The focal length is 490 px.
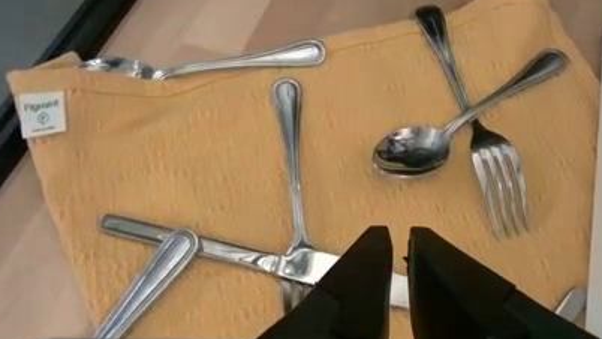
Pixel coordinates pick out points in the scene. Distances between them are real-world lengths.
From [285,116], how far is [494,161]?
0.143 m

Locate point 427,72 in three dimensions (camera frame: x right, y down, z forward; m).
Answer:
(0.093, -0.071, 0.349)

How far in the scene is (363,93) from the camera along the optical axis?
34.4cm

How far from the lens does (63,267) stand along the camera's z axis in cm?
30.4

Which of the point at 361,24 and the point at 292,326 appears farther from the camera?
the point at 361,24

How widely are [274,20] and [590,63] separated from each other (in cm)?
24.4

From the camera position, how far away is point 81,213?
12.15 inches

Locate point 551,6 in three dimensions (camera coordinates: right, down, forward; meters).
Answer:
(0.203, -0.131, 0.374)

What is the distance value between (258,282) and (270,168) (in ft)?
0.246

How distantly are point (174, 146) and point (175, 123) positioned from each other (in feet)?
0.057

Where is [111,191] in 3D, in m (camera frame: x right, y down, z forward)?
(-0.119, 0.014, 0.316)

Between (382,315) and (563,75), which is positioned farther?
(563,75)

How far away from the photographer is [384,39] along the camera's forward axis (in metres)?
0.364

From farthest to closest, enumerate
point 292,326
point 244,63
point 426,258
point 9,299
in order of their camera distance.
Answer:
point 244,63 > point 9,299 > point 426,258 > point 292,326

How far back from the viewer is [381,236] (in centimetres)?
9.8

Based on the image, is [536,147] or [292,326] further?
[536,147]

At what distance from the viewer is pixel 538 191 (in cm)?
30.3

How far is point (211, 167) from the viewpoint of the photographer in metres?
0.322

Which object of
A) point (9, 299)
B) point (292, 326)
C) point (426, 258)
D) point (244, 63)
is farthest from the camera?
point (244, 63)

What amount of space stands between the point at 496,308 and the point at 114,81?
0.321 m

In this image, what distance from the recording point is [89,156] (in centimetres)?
32.0

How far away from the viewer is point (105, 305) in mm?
286

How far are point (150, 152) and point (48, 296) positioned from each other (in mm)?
104
